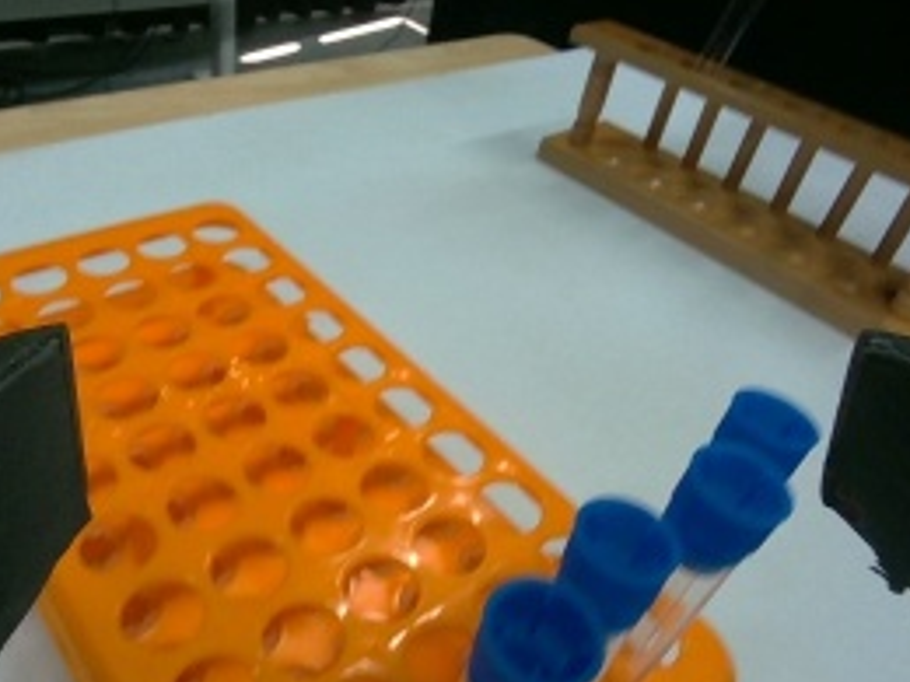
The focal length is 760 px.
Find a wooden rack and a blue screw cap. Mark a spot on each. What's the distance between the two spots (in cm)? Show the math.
Wooden rack: at (792, 253), depth ≈ 40.6 cm
Blue screw cap: at (729, 508), depth ≈ 11.9 cm
Difference across the image ≈ 17.9 cm
Depth difference = 40.6 - 11.9 = 28.7 cm
Total distance = √(difference across the image² + depth difference²) = √(17.9² + 28.7²) = 33.8 cm
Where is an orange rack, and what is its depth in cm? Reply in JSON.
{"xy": [323, 512], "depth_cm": 19.9}
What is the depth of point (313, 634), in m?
0.173
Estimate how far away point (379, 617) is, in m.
0.177
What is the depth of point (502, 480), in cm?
21.4
